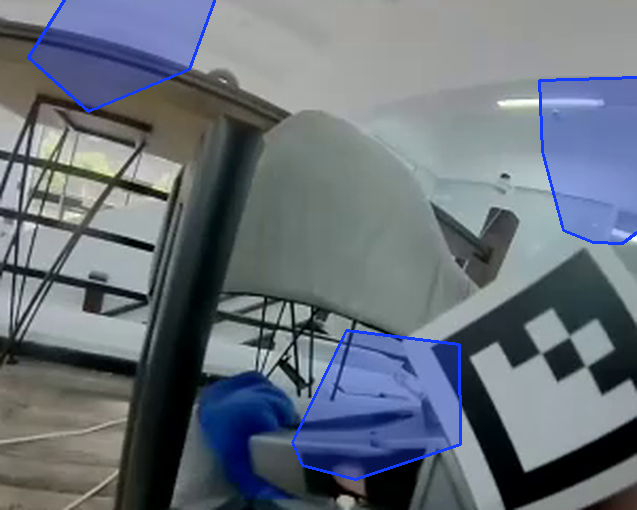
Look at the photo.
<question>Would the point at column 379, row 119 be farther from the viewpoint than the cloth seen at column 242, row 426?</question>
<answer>yes</answer>
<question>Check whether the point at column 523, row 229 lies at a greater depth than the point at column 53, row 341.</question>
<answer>yes</answer>
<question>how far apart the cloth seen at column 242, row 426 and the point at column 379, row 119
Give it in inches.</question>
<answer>147.1</answer>
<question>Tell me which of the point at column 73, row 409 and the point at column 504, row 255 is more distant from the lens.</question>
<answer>point at column 504, row 255</answer>
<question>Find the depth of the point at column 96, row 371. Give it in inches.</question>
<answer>32.0</answer>
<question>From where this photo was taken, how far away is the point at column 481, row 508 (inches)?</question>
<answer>2.7</answer>
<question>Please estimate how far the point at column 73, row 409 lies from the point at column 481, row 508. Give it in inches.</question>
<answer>36.8</answer>
